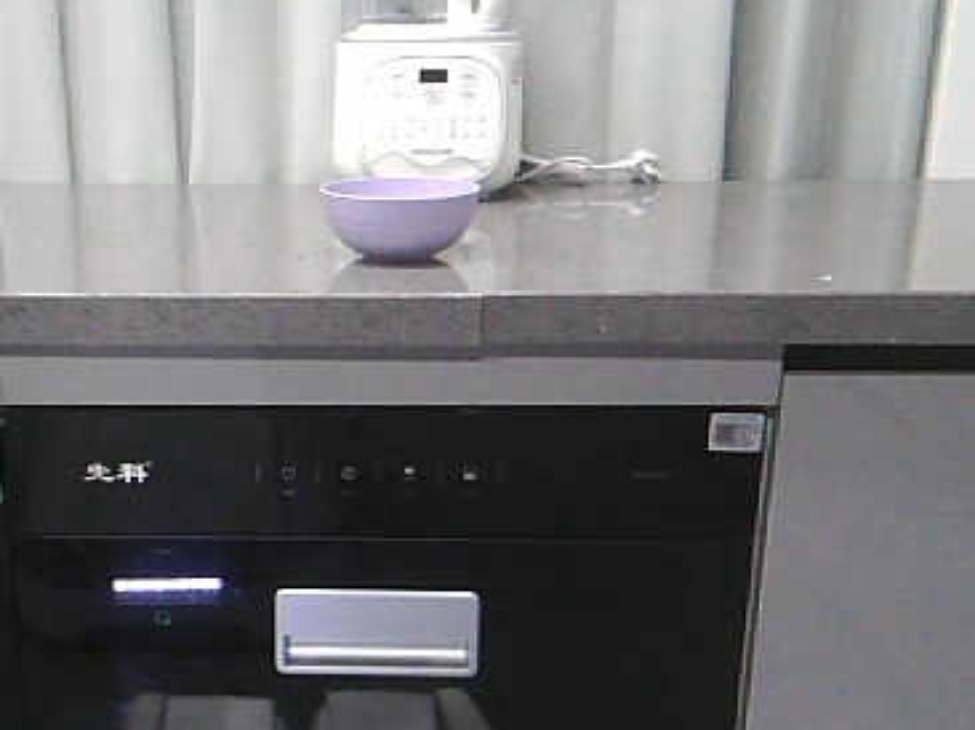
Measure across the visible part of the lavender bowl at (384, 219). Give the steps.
True span ≈ 11.4 cm
Edge pixels: (328, 219), (470, 219)
Apparent span = 470 − 328 = 142 px
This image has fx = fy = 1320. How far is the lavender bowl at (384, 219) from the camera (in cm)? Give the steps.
Depth = focal length × true span / apparent span = 1320 × 11.4 / 142 = 106.0 cm
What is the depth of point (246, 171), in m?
1.59
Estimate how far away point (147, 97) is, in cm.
155.9
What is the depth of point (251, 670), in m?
1.09
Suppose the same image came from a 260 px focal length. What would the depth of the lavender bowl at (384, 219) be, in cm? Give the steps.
Depth = focal length × true span / apparent span = 260 × 11.4 / 142 = 20.9 cm
